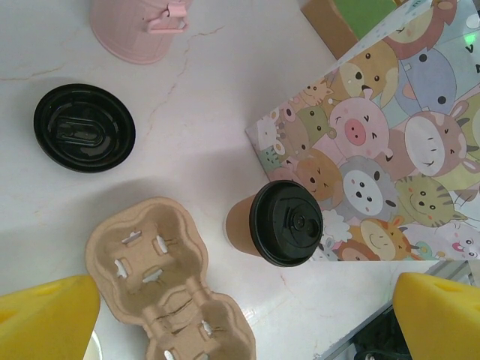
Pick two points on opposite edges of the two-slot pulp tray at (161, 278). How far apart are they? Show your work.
Actual size ≈ 8.5 cm
Opposite edges: (121, 321), (206, 276)
Size in the image = √((206 - 121)² + (321 - 276)²) = 96 px
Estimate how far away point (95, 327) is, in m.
0.276
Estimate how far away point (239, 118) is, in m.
0.411
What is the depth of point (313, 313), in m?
0.411
